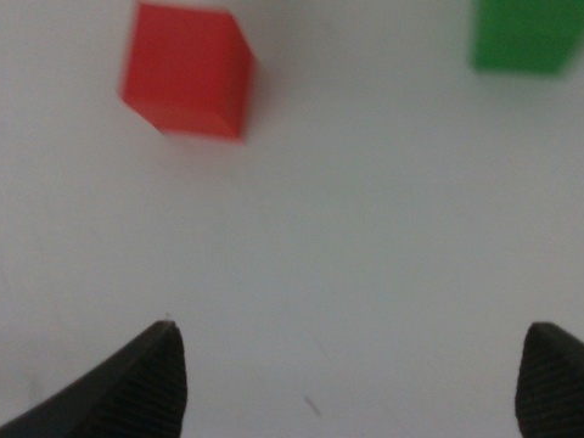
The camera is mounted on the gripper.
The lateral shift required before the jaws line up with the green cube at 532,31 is 3.7 inches right.
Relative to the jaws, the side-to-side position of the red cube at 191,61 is 2.8 inches left.
